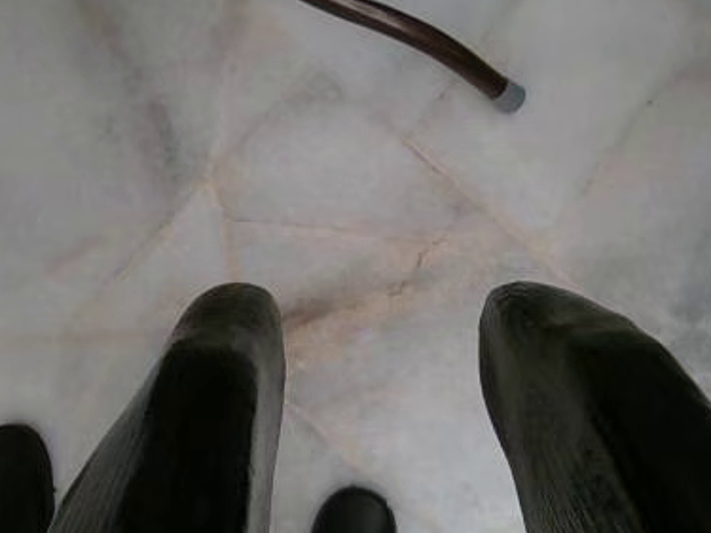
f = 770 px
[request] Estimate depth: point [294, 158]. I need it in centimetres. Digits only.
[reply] 70
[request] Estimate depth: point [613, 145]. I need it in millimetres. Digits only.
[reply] 700
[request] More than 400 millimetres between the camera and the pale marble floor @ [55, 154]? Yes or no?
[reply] yes
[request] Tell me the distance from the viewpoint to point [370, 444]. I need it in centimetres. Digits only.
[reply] 65
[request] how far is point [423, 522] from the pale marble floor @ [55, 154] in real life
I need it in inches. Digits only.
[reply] 18
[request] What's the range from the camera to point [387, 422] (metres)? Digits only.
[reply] 0.66
